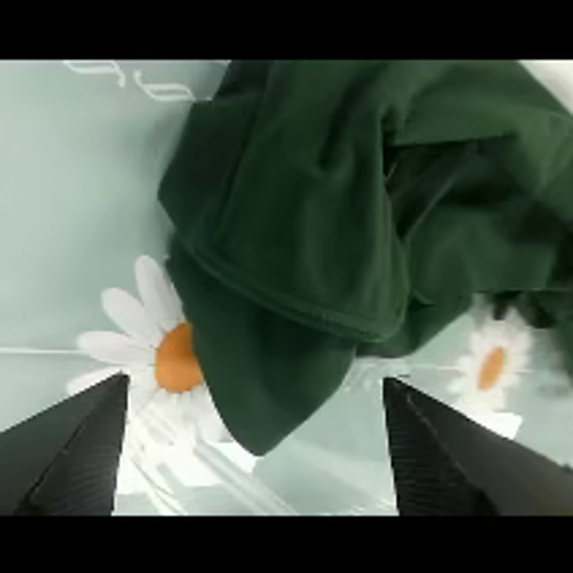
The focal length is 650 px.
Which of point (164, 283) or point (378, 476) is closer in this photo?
point (164, 283)

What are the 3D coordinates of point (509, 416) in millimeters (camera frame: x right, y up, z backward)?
(199, -117, -587)

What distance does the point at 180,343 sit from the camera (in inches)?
12.34

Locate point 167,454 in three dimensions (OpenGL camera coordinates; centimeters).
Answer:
(-6.0, -8.5, -32.7)

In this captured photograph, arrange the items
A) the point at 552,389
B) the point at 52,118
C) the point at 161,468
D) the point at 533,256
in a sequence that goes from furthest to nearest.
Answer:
the point at 552,389 → the point at 533,256 → the point at 161,468 → the point at 52,118

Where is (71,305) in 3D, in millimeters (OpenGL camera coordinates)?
(-89, -8, -269)

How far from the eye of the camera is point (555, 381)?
63.2 cm

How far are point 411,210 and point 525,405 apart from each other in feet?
1.008

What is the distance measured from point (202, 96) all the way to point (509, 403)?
1.375 feet

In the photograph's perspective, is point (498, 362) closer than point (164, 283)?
No

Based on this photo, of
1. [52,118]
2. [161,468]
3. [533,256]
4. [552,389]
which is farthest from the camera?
[552,389]

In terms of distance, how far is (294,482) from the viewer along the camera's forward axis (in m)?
0.409

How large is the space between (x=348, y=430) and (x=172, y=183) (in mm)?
227

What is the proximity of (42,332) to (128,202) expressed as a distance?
0.213ft

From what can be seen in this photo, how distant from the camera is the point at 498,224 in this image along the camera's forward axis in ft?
1.395

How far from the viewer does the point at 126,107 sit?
26.3 centimetres

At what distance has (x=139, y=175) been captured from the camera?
10.82 inches

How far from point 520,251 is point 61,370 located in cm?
30.7

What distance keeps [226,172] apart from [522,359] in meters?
0.388

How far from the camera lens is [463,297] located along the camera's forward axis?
1.398ft

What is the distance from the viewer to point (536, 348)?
22.79 inches

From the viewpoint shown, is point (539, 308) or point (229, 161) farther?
point (539, 308)

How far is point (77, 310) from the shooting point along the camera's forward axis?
0.889 feet
